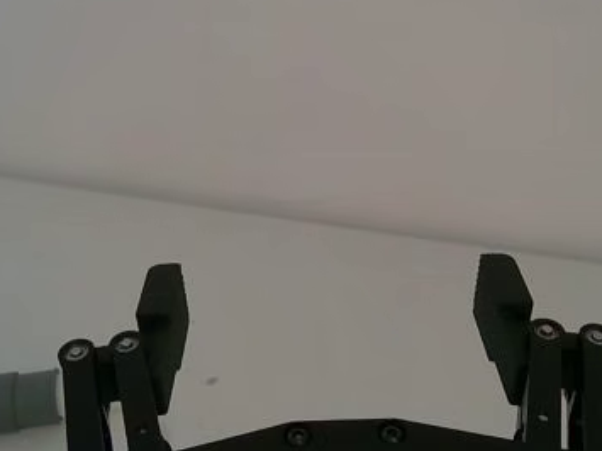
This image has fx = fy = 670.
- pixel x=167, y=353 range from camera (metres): 0.152
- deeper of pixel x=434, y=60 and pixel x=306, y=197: pixel x=306, y=197
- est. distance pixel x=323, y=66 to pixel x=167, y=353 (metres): 0.278
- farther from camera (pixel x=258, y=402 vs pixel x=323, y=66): pixel x=323, y=66
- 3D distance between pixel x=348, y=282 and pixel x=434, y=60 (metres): 0.138
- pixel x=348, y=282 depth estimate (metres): 0.394
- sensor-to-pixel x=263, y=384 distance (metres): 0.326
